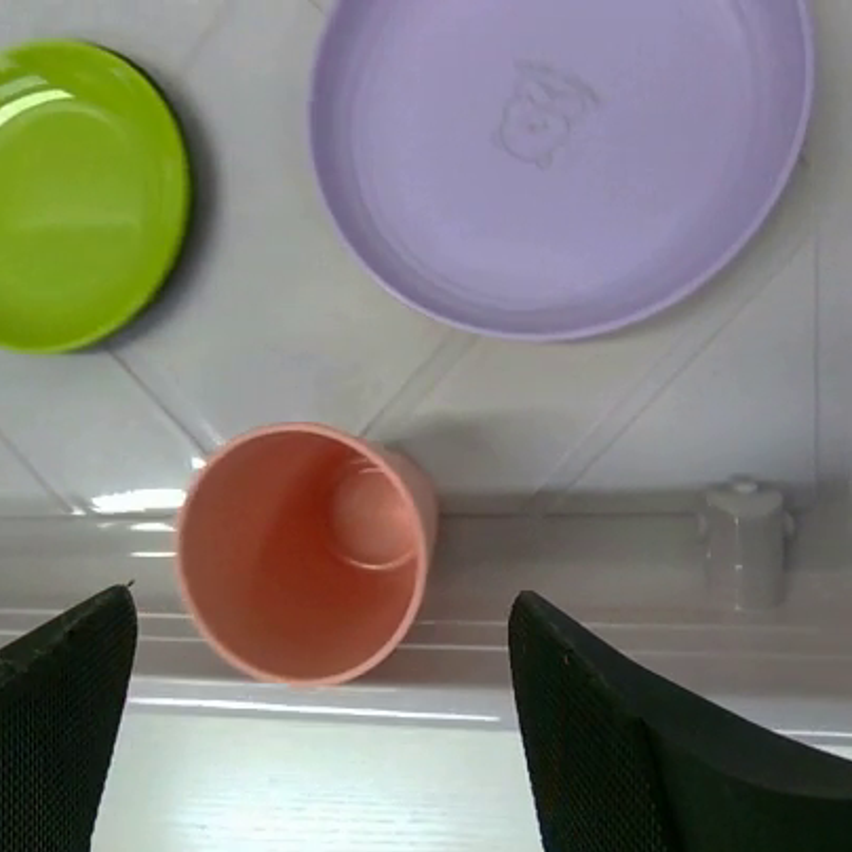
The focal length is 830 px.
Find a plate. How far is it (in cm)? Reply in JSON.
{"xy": [540, 167], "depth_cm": 35.5}
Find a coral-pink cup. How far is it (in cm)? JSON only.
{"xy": [306, 526], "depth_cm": 36.6}
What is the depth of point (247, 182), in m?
0.396
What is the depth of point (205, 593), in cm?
28.5
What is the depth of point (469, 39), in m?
0.359
